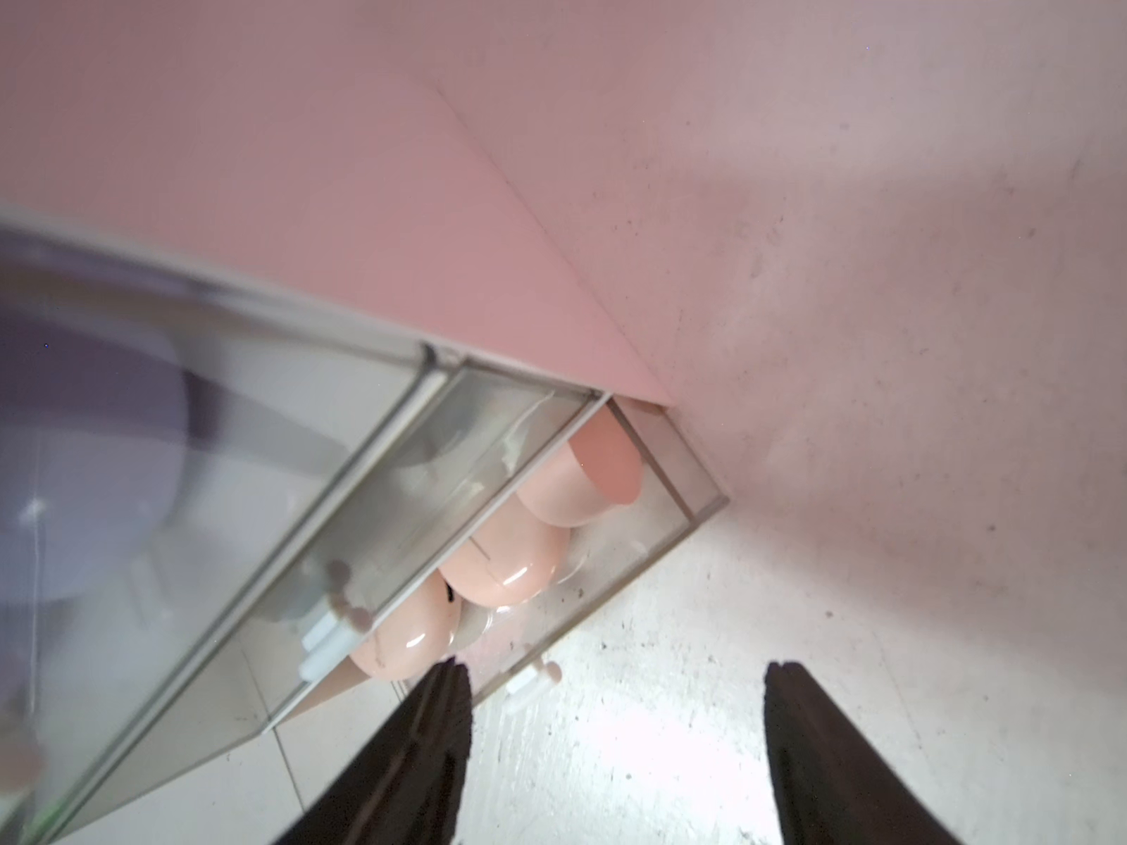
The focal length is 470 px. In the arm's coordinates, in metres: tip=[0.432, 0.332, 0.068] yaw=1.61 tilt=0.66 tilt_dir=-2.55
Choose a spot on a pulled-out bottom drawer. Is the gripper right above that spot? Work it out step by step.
Pulled-out bottom drawer: at (634, 572)
Spot straight below the gripper: (698, 615)
Error right in the picture ≈ -0.021 m
Error up in the picture ≈ 0.011 m
Picture right, in the arm's axes = (cos(yaw), sin(yaw)) = (cos(1.61), sin(1.61)) = (-0.039, 0.999)
Picture up, in the arm's axes = (-sin(yaw), cos(yaw)) = (-0.999, -0.039)
Move = error right × picture right + error up × picture up = -0.021 × (-0.039, 0.999) + 0.011 × (-0.999, -0.039) = (-0.010, -0.021) m
New position = tip + move = (0.432, 0.332) + (-0.010, -0.021) = (0.422, 0.311) m
Length of the move = √((-0.010)² + (-0.021)²) = 0.023 m
Lined up (within 0.02 m)? 0.023 ≥ 0.02, so no
